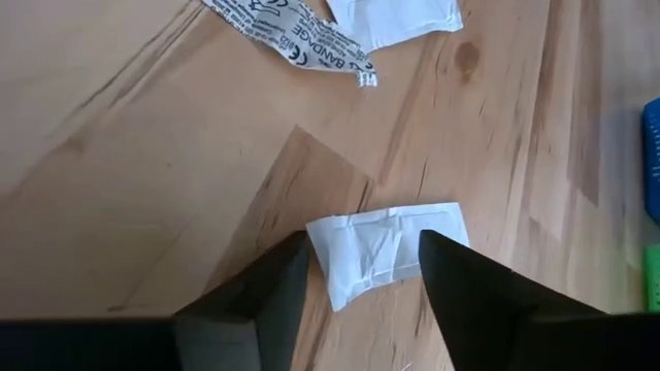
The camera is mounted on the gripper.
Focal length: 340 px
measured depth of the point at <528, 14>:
22 centimetres
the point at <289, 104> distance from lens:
11 centimetres
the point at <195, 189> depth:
9 centimetres
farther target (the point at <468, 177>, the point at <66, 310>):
The point at <468, 177>
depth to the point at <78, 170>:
7 centimetres
